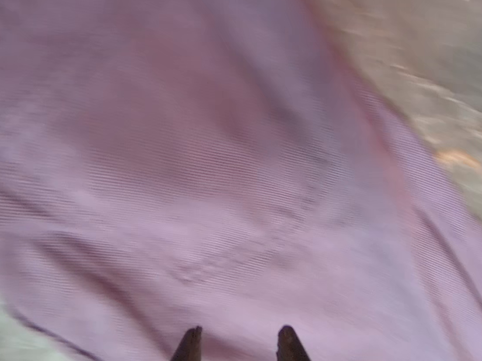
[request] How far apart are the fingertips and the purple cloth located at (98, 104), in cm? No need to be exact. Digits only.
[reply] 12
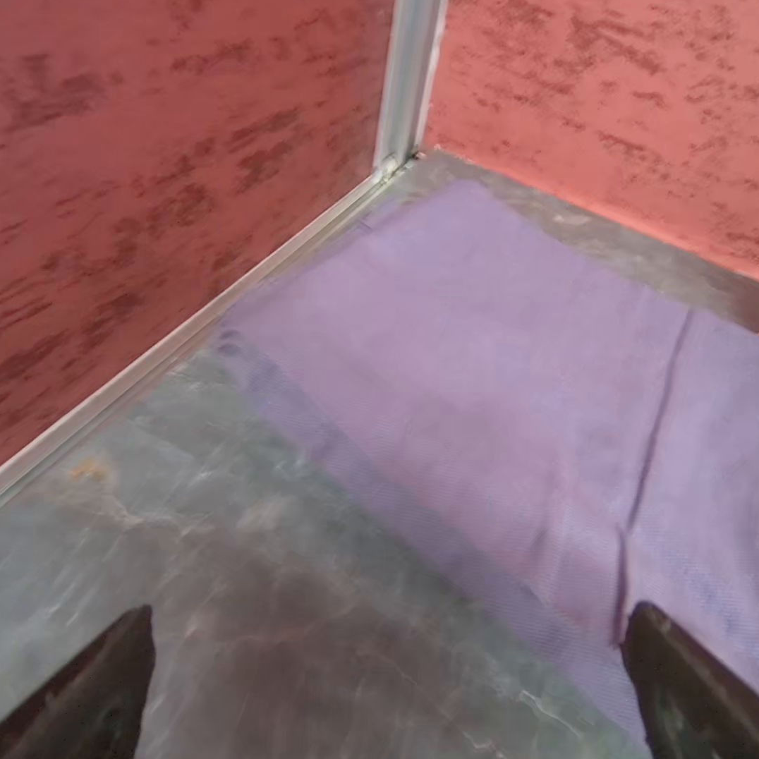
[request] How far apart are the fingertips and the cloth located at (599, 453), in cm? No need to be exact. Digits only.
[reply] 16
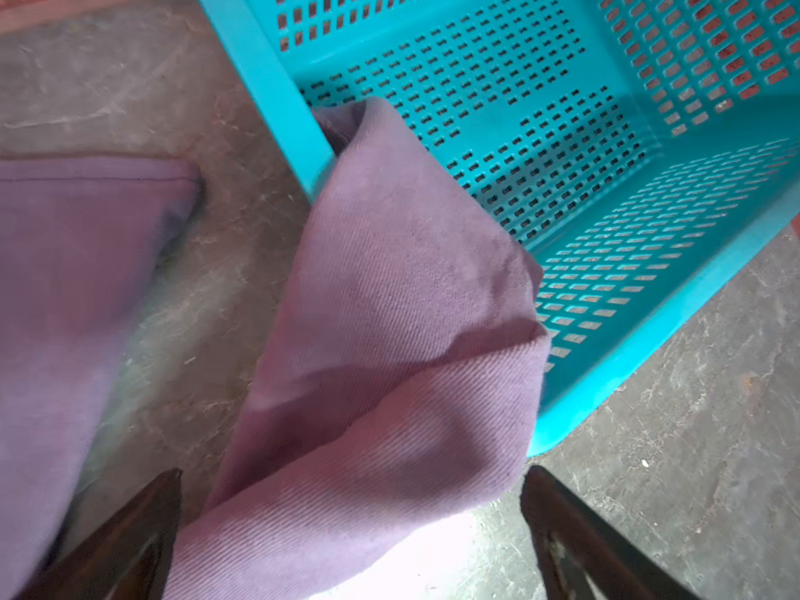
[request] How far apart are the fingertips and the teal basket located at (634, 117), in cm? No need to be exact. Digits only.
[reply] 37
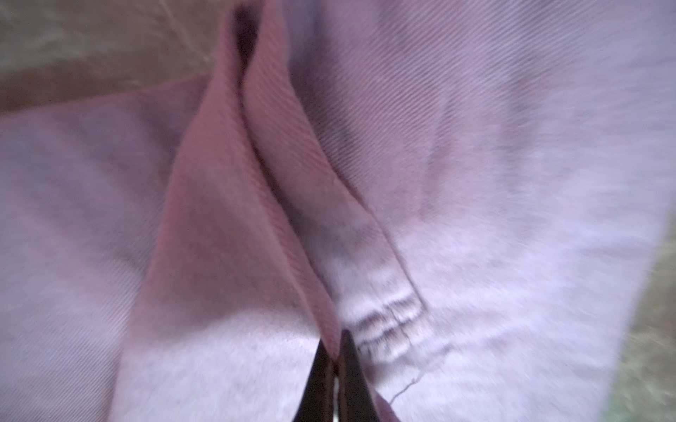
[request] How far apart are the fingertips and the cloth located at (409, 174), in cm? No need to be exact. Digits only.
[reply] 7
